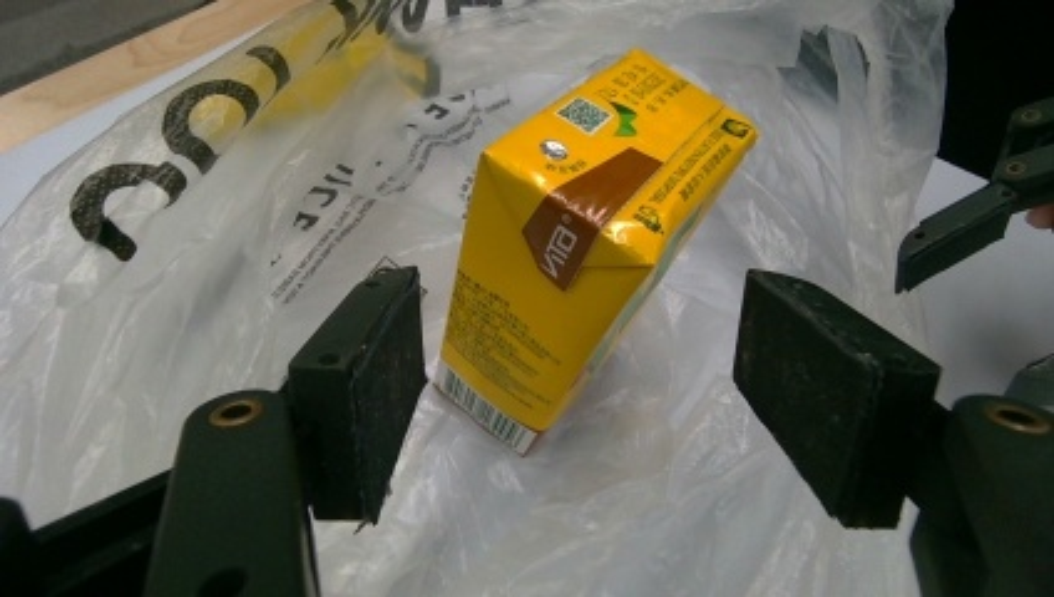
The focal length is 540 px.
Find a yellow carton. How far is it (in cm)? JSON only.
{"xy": [602, 177], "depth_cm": 10.7}
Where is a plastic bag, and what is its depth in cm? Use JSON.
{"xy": [195, 192], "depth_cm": 12.7}
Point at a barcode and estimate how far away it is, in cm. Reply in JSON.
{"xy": [510, 431], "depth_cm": 17.2}
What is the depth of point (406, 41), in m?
0.217
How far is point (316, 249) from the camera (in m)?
0.206
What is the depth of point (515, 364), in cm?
14.4
